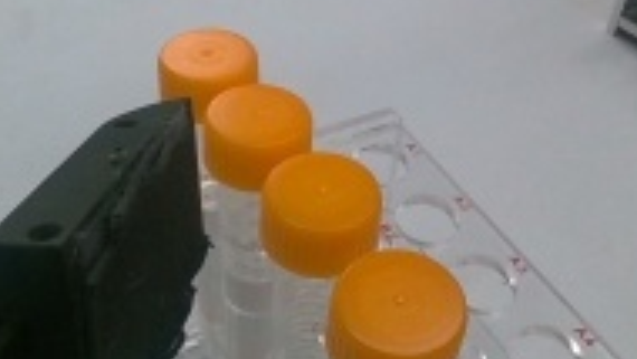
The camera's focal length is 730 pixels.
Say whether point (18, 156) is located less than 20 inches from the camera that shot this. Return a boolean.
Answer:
True
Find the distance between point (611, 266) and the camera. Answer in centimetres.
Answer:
Approx. 27.5 centimetres.
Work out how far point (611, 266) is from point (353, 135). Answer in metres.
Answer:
Approx. 0.129 metres.
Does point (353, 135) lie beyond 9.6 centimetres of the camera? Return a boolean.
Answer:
True
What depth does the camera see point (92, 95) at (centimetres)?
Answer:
Approx. 33.6 centimetres.
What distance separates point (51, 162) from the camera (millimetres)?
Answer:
Approx. 302 millimetres.
